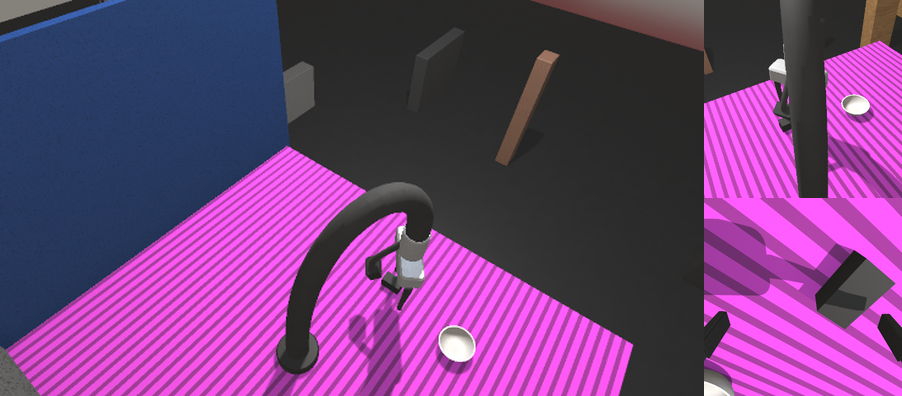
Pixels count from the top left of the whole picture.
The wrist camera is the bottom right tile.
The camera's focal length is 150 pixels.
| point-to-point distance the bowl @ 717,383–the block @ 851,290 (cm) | 16.1 |
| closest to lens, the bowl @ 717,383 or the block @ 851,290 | block |
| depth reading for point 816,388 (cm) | 19.5 |
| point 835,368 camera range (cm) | 17.7 |
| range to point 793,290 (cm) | 13.1 |
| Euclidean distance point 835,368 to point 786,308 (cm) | 9.7 |
